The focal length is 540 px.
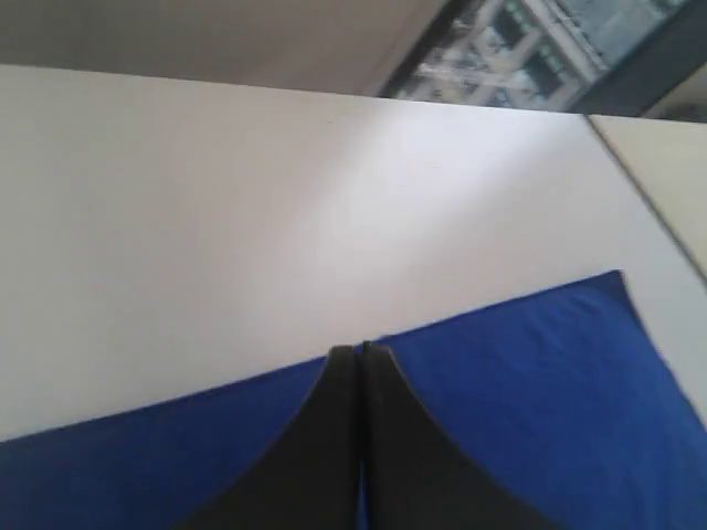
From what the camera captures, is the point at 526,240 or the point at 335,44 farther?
the point at 335,44

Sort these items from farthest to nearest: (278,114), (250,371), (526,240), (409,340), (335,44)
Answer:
(335,44) → (526,240) → (278,114) → (409,340) → (250,371)

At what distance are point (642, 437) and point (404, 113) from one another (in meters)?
0.384

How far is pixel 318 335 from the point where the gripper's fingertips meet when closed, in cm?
25.2

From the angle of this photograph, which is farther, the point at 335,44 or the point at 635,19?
the point at 635,19

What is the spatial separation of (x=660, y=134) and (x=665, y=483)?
30.55 inches

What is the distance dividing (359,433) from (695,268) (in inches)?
31.31

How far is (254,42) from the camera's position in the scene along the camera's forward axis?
82.2 centimetres

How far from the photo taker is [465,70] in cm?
257.3

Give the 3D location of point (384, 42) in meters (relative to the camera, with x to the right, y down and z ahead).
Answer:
(0.061, -0.363, 1.001)

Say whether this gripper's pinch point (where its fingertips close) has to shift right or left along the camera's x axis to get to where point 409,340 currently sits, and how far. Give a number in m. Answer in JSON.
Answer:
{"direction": "right", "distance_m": 0.041}

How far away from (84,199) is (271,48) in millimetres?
588

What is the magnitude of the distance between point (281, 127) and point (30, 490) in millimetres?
324

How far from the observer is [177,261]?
0.343 meters

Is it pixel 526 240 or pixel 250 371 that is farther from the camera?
pixel 526 240

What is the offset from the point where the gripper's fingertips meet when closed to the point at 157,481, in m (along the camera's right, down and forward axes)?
(-0.094, 0.084, 0.143)

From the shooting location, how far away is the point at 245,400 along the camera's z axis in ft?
1.012

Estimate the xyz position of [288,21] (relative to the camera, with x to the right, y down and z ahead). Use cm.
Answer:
(-9.5, -33.1, 82.7)

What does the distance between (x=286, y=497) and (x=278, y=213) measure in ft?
1.163

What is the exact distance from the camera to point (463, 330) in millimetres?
436

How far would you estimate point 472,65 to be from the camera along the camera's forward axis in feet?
8.594

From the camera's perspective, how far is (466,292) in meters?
0.470

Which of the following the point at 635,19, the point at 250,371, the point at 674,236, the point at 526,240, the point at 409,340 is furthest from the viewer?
the point at 635,19

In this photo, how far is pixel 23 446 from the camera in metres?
0.245

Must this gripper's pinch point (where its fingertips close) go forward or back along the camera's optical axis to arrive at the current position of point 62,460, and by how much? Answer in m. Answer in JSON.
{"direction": "forward", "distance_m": 0.128}

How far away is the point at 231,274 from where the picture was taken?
0.359 meters

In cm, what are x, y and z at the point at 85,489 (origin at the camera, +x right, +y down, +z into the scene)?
(-11.9, 11.2, 24.6)
